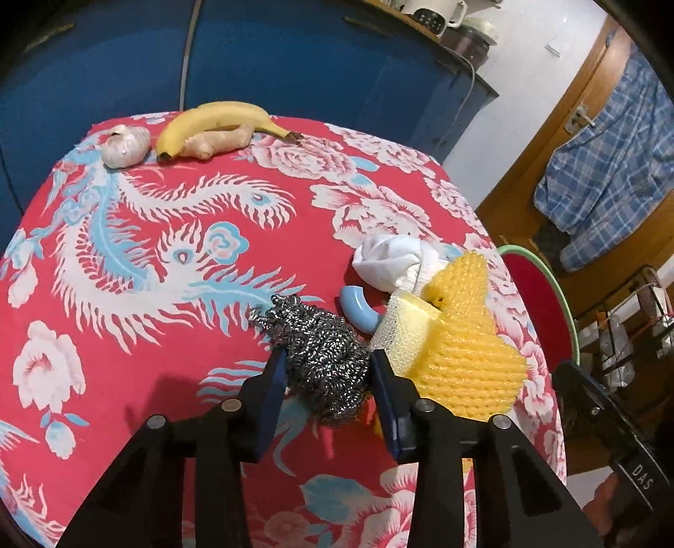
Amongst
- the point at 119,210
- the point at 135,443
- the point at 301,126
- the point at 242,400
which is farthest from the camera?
the point at 301,126

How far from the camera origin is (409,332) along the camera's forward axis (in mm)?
132

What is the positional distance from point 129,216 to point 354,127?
2.227 feet

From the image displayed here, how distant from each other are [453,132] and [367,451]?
4.208 ft

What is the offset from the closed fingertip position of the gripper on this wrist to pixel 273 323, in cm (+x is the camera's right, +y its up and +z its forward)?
(-3.0, 1.7, 0.2)

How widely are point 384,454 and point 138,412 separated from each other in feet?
0.445

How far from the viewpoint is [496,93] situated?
2.523 feet

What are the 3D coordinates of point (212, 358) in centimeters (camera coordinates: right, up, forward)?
(-6.3, -3.8, 12.5)

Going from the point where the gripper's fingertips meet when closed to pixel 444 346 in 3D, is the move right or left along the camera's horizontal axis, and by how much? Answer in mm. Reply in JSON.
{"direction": "right", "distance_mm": 58}

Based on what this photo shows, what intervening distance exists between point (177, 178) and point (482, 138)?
1.334m

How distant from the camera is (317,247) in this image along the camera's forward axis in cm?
19.1

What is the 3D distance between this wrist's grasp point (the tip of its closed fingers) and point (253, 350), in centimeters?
4.2

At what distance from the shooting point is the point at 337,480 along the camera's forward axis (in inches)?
4.30

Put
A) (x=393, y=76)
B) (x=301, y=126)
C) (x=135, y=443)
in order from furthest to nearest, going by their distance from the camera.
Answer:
1. (x=393, y=76)
2. (x=301, y=126)
3. (x=135, y=443)

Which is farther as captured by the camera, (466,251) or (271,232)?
(466,251)

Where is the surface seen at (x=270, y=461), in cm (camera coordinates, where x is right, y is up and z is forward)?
(-3.0, -8.6, 10.6)

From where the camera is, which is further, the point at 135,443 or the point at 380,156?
the point at 380,156

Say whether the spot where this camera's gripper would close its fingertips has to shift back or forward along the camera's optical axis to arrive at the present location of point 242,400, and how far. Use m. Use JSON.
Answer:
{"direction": "back", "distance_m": 0.050}

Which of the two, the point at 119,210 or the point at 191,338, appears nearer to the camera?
the point at 191,338

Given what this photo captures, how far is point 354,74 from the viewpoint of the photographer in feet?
1.546

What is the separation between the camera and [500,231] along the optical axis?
1087 millimetres

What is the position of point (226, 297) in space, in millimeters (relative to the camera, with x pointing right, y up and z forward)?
(-63, -5, 146)

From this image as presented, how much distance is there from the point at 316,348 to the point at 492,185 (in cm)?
134.3

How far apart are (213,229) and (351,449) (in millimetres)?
168

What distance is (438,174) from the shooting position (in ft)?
1.190

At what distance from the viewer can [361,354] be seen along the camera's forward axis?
11.7 centimetres

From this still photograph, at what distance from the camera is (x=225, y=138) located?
0.210 metres
